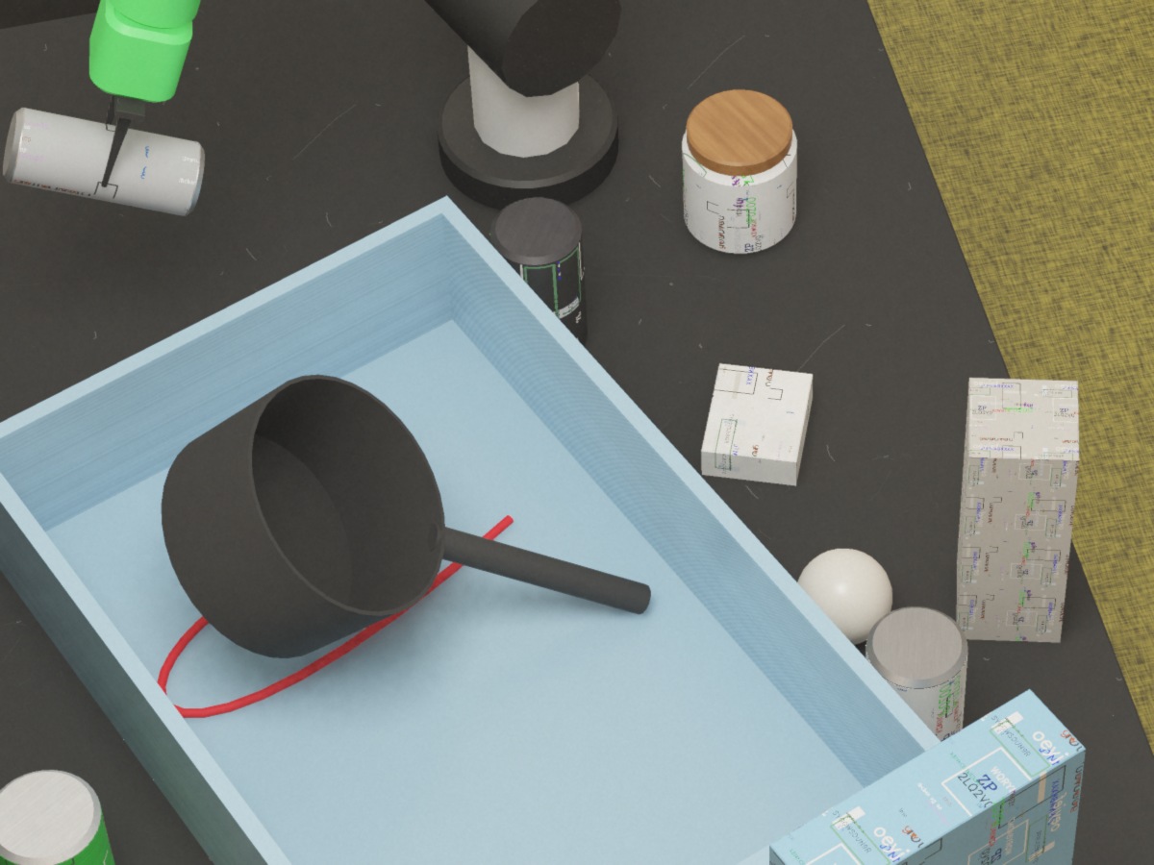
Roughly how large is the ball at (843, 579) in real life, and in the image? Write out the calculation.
Physical size ~ 5.8 cm
Opposite edges: (821, 554), (878, 618)
Size in the image = sqrt((878 - 821)**2 + (618 - 554)**2) = 86 px
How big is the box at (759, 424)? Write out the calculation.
Physical size ~ 7.1 cm
Opposite edges: (708, 418), (806, 430)
Size in the image = sqrt((806 - 708)**2 + (430 - 418)**2) = 99 px
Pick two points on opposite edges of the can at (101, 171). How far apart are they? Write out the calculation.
Physical size ~ 5.2 cm
Opposite edges: (96, 198), (111, 125)
Size in the image = sqrt((111 - 96)**2 + (198 - 125)**2) = 75 px
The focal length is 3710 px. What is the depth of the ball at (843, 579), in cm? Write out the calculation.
Depth = focal length * physical size / size in the image = 3710 * 5.8 / 86 = 250.2 cm
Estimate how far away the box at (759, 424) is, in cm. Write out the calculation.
Depth = focal length * physical size / size in the image = 3710 * 7.1 / 99 = 266.1 cm
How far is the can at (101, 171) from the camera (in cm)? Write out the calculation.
Depth = focal length * physical size / size in the image = 3710 * 5.2 / 75 = 257.2 cm
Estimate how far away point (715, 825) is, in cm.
247.1
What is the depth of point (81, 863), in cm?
236.3
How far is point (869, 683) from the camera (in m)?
2.397
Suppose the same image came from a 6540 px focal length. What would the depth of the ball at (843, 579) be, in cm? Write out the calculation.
Depth = focal length * physical size / size in the image = 6540 * 5.8 / 86 = 441.1 cm
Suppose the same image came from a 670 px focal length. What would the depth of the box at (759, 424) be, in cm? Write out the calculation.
Depth = focal length * physical size / size in the image = 670 * 7.1 / 99 = 48.1 cm
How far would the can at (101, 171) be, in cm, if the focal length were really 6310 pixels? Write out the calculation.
Depth = focal length * physical size / size in the image = 6310 * 5.2 / 75 = 437.5 cm
